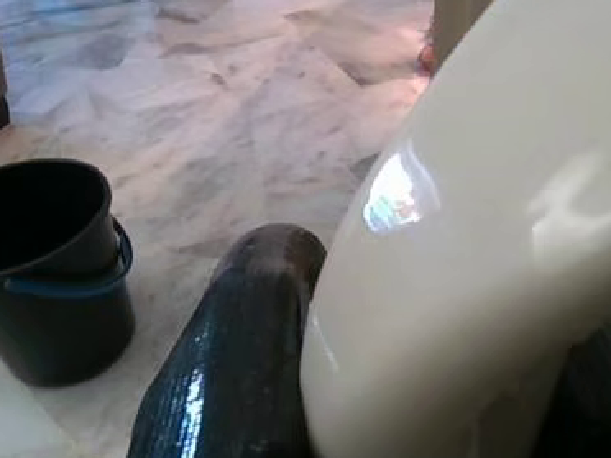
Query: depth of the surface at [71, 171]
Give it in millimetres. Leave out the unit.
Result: 1042
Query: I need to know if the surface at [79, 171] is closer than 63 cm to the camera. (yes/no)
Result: No.
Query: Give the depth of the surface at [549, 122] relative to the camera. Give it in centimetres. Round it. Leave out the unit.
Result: 6
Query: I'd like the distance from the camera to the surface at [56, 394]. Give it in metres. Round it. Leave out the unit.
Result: 1.02
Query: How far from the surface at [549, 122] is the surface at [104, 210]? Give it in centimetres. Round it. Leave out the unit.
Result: 91
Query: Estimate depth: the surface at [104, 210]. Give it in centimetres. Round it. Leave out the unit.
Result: 92
